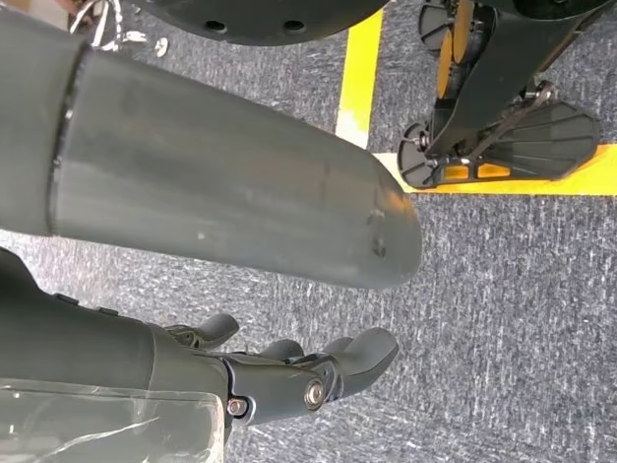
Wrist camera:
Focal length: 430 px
the carpet at (555, 311) depth: 651 mm
the spot at pixel (502, 231) → the spot at pixel (595, 297) length: 159 mm
camera-to-spot at pixel (505, 33) distance: 330 mm
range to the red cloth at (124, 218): not visible
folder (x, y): folder not found
